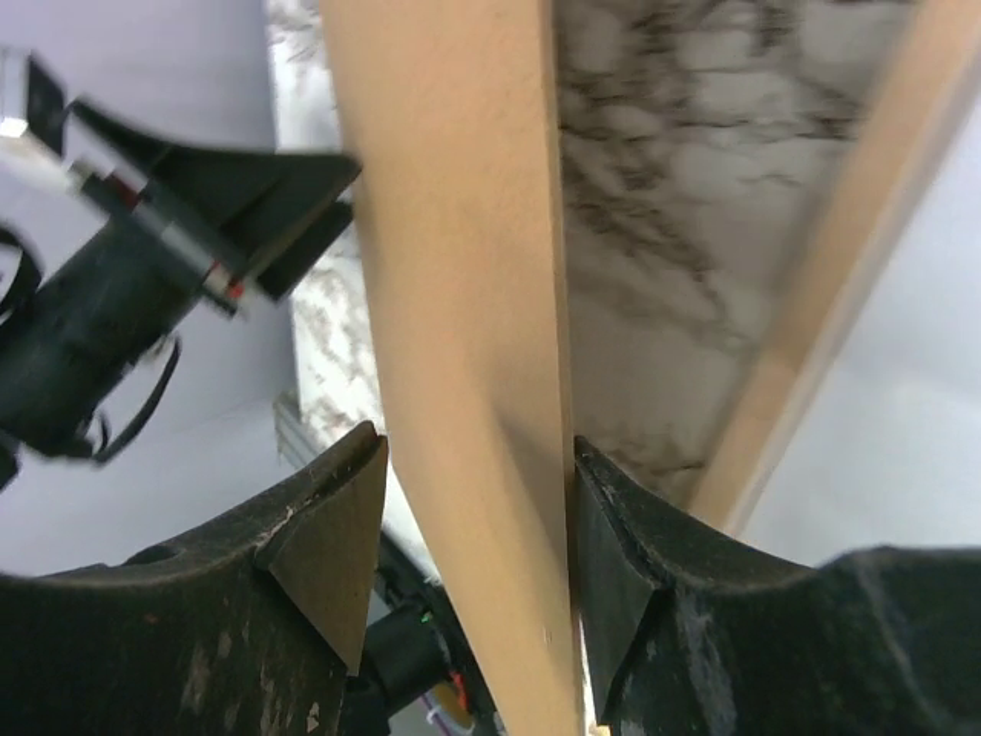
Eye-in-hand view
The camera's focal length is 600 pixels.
the brown board located at column 928, row 91 forward offset from the jaw tips along the gripper's axis:
6.6 centimeters
the brown board located at column 928, row 91 left or right of hand:
right
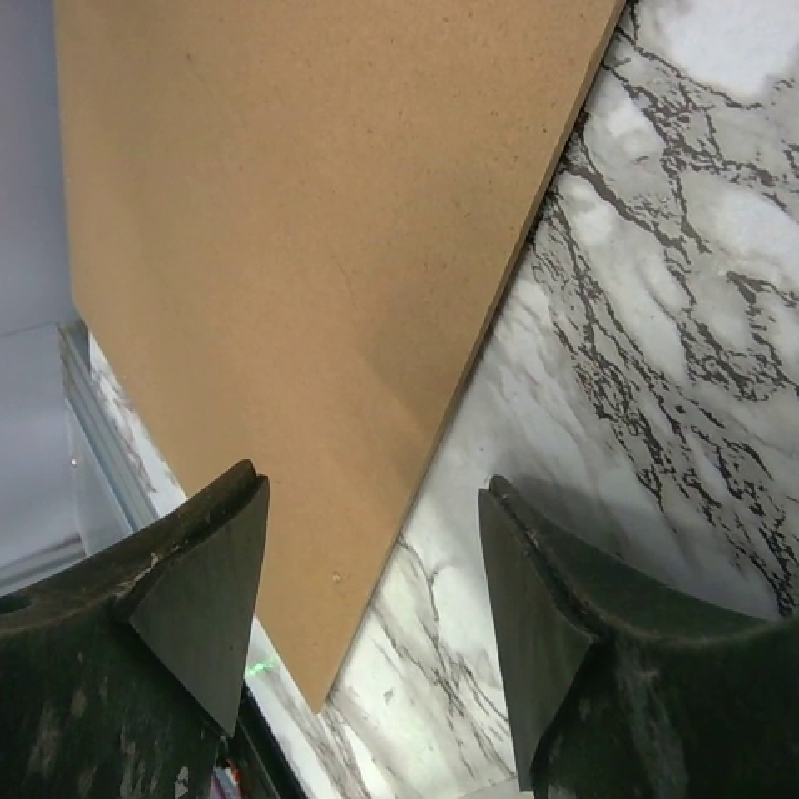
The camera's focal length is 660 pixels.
the brown board located at column 308, row 182 forward offset from the jaw tips along the gripper's axis:
8.3 centimeters
the brown board located at column 308, row 182 left or right of hand:
left
